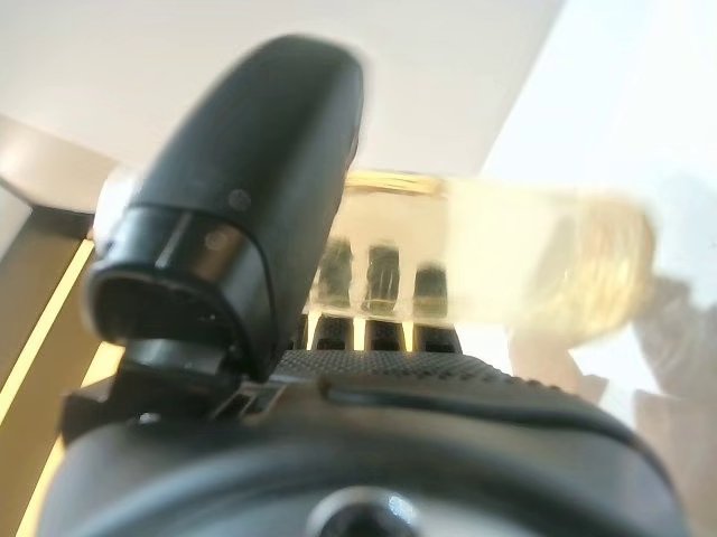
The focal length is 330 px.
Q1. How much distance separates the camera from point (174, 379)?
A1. 5.2 centimetres

